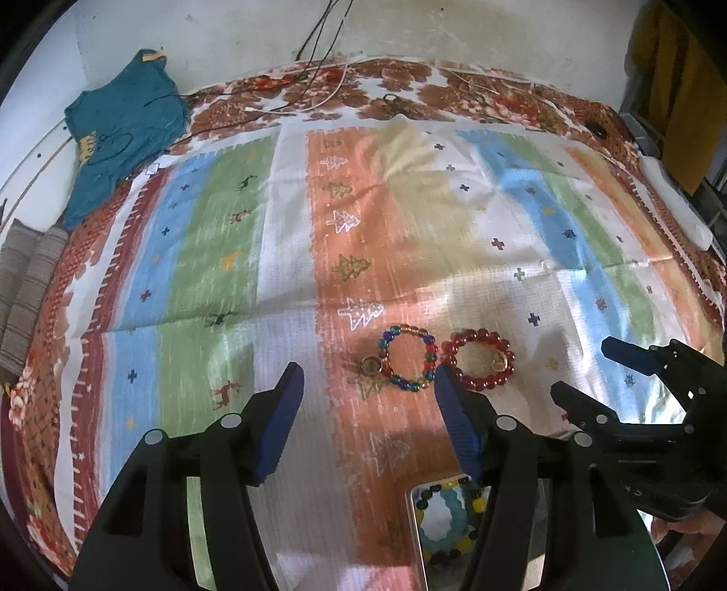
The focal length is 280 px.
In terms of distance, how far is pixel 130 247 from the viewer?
0.318m

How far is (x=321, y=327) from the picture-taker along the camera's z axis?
0.846 ft

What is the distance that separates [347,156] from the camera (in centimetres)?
40.9

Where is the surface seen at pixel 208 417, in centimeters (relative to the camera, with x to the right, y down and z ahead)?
(-14.7, 10.8, 21.1)

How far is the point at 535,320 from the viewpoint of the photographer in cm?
27.1

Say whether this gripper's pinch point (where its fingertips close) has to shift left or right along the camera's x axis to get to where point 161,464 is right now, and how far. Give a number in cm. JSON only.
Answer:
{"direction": "left", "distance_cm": 5.7}

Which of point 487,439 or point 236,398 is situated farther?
point 236,398

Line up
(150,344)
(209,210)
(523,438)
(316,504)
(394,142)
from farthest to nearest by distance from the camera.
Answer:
(394,142), (209,210), (150,344), (316,504), (523,438)

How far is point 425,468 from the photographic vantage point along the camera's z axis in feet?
0.667

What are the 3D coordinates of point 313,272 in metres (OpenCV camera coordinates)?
(-0.059, -0.030, 0.299)

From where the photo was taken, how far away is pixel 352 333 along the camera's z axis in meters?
0.260

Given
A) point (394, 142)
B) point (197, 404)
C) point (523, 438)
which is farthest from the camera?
point (394, 142)

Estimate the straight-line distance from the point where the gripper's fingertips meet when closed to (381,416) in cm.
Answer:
11.5

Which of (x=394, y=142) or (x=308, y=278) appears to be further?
(x=394, y=142)

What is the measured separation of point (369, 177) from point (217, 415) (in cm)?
36.0

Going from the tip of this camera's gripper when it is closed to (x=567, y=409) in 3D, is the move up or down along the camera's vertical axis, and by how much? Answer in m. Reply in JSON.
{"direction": "down", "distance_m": 0.030}

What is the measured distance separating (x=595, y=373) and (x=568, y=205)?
1.028 feet

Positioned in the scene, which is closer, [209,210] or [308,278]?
[308,278]

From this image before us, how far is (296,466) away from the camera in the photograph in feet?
0.633

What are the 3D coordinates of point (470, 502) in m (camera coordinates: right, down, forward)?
(0.085, 0.168, 0.176)

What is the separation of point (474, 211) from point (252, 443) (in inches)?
14.67

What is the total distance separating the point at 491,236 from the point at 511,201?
4.06 inches

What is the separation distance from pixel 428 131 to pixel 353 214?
29.4 centimetres

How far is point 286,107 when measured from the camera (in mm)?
520

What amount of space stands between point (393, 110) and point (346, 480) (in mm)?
671

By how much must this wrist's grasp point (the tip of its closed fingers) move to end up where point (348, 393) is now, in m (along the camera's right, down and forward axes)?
(-0.017, 0.046, 0.102)

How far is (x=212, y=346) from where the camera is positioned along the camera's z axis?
241 millimetres
